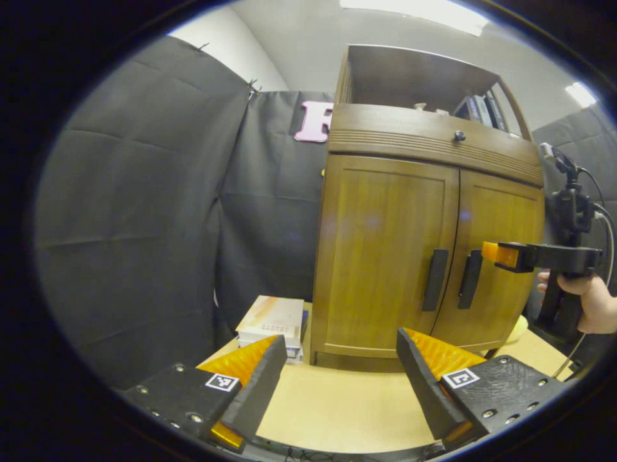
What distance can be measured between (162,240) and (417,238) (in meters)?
0.841

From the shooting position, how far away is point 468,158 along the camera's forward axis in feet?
1.077

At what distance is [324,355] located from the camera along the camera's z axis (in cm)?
54.6

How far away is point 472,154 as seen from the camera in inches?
12.78

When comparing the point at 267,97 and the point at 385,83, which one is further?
the point at 267,97

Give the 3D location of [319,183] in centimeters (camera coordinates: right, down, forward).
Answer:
(5.3, -27.4, 102.3)

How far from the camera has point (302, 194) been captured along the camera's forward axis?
1.025 m

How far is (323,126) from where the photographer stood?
1.074m

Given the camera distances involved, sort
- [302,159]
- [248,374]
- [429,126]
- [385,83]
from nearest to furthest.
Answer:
1. [248,374]
2. [429,126]
3. [385,83]
4. [302,159]

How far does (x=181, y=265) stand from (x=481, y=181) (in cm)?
104.3

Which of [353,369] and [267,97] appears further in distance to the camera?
[267,97]

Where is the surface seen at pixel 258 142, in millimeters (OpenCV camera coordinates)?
(-293, -559, 1031)

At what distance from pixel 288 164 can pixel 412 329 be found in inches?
39.19

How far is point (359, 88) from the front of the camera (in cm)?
78.1

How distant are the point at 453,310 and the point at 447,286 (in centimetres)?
8.0

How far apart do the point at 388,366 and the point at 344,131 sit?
76.7 centimetres

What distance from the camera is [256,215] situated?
100.8cm

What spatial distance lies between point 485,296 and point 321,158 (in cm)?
100.4

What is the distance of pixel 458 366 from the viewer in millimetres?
67

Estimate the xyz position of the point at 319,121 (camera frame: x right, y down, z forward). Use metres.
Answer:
(0.045, -0.752, 1.083)

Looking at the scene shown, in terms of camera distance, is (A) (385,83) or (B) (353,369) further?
(A) (385,83)

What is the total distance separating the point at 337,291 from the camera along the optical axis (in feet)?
1.398

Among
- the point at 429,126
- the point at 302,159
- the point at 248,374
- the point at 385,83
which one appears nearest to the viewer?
the point at 248,374
